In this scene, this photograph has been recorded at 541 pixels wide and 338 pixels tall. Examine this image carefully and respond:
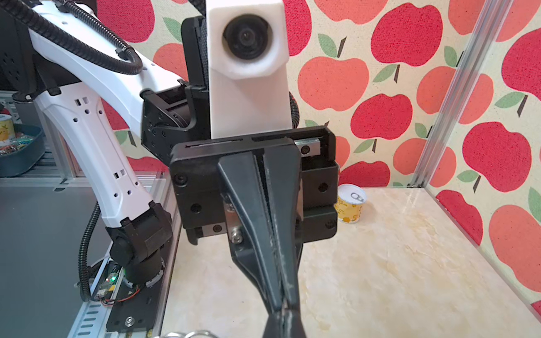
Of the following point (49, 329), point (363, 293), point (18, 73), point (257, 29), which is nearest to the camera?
point (257, 29)

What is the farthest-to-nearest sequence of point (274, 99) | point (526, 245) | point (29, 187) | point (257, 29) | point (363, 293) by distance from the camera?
point (29, 187) > point (526, 245) > point (363, 293) > point (274, 99) > point (257, 29)

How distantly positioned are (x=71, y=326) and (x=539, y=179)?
91.1cm

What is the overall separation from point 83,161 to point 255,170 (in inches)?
14.24

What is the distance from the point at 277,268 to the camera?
110 mm

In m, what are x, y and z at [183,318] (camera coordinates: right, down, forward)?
(-0.145, 0.235, 0.477)

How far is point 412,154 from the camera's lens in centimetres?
86.3

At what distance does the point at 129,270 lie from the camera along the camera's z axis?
471mm

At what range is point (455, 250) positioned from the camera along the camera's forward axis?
0.652 metres

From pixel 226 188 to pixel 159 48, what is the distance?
60.0 cm

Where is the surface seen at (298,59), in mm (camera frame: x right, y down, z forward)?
(70, -246, 669)

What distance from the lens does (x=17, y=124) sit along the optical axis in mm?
790

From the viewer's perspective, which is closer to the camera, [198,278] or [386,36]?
[198,278]

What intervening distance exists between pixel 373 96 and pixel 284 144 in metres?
0.667

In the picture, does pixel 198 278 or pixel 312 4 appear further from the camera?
pixel 312 4

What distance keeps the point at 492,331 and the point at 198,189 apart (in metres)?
0.623

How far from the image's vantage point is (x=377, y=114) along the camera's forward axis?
77.5cm

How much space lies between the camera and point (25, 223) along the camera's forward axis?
60.8 cm

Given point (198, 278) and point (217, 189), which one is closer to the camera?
point (217, 189)

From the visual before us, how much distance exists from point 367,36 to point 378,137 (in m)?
0.275

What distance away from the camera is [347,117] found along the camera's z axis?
76.7 centimetres

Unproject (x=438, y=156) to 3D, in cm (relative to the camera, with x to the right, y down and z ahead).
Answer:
(51.8, -3.5, 83.8)

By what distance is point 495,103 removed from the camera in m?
0.663
